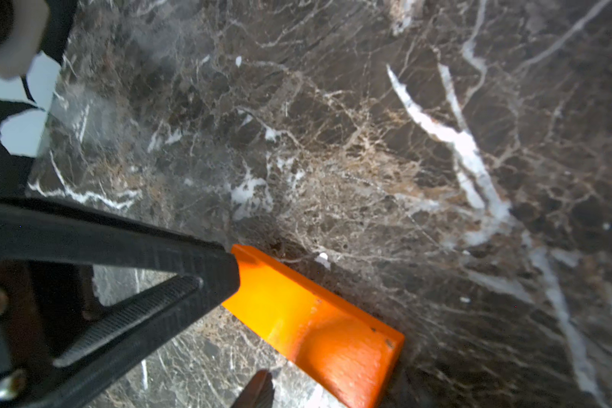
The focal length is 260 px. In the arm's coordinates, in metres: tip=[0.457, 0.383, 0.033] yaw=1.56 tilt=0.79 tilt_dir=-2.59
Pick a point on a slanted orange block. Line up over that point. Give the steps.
Slanted orange block: pixel (331, 338)
Where the gripper would land: (332, 380)
Gap right in the image ≈ 0.000 m
Gap up in the image ≈ 0.014 m
Image right, in the arm's axes = (cos(yaw), sin(yaw)) = (cos(1.56), sin(1.56)) = (0.011, 1.000)
Image up, in the arm's axes = (-sin(yaw), cos(yaw)) = (-1.000, 0.011)
Move = gap right × image right + gap up × image up = 0.000 × (0.011, 1.000) + 0.014 × (-1.000, 0.011) = (-0.014, 0.000) m
New position = tip + move = (0.457, 0.383) + (-0.014, 0.000) = (0.443, 0.383) m
Distance to move = √((-0.014)² + 0.000²) = 0.014 m
Lined up to begin with (within 0.02 m)? 0.014 < 0.02, so yes
